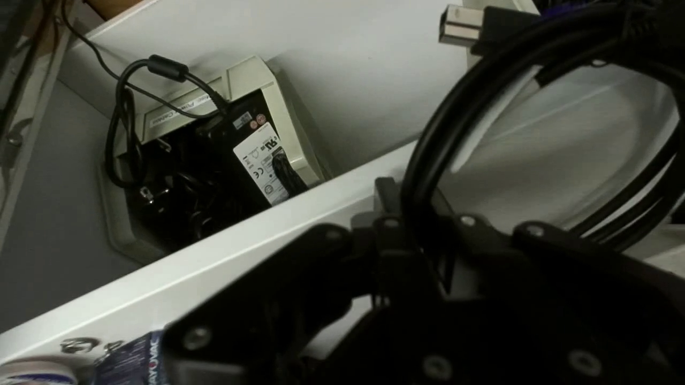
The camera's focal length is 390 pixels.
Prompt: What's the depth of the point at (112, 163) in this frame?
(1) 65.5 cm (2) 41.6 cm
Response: (2) 41.6 cm

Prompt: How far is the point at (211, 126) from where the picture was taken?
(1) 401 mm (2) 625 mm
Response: (1) 401 mm

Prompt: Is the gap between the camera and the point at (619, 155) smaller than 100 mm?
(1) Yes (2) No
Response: (2) No

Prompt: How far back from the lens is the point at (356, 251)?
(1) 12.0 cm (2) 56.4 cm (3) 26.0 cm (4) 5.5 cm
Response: (1) 12.0 cm

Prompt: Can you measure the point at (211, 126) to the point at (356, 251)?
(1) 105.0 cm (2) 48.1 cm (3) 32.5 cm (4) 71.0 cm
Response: (3) 32.5 cm

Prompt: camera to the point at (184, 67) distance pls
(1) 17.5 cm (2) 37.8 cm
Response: (2) 37.8 cm

